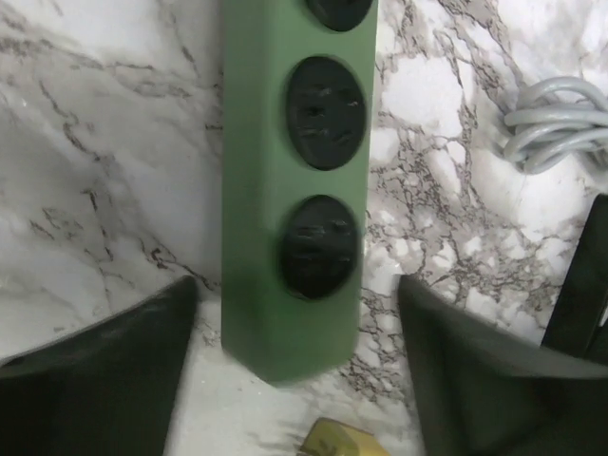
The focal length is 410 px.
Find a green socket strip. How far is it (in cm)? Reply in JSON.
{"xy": [299, 42], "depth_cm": 12.8}
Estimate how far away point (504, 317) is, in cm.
29.1
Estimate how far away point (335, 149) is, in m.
0.135
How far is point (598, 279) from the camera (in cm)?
30.1
